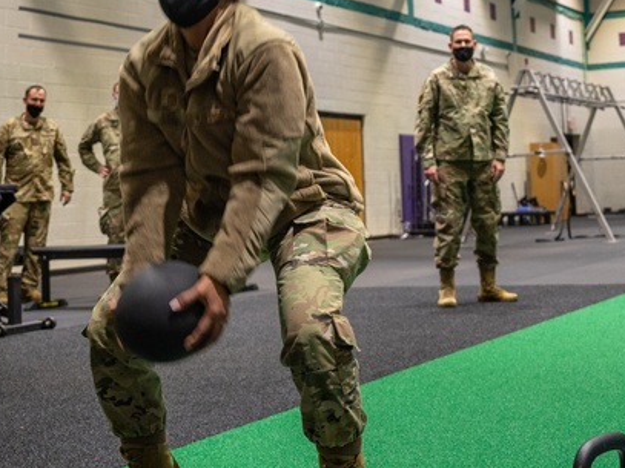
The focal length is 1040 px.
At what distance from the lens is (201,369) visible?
17.3 feet

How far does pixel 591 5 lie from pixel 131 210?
27.2m

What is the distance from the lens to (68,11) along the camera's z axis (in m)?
12.3

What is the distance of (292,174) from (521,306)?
517cm

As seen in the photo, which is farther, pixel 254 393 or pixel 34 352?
pixel 34 352

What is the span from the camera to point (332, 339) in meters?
2.36

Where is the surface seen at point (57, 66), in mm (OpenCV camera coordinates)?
(-3024, -1985, 12176)

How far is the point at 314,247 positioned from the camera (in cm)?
254

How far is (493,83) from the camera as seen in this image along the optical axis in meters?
7.23

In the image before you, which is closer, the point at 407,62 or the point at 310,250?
the point at 310,250

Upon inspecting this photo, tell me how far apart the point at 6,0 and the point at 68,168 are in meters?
3.11

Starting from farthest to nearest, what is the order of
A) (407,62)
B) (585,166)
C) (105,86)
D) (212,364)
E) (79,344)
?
(585,166)
(407,62)
(105,86)
(79,344)
(212,364)

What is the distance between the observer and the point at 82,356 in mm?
5873

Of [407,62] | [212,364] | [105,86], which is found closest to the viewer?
[212,364]

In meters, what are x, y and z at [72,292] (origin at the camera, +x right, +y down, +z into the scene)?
(-2.40, 0.58, 10.45)

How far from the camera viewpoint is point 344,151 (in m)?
17.6

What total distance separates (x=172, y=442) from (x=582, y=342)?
264 cm

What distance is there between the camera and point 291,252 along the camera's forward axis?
2.56m

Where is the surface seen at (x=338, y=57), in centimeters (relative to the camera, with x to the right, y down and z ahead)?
(44, -301, 1757)

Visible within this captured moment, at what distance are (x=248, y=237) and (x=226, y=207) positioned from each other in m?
0.16

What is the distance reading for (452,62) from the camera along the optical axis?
7.26 meters

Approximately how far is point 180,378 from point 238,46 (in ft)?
9.32

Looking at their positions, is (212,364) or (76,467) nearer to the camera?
(76,467)
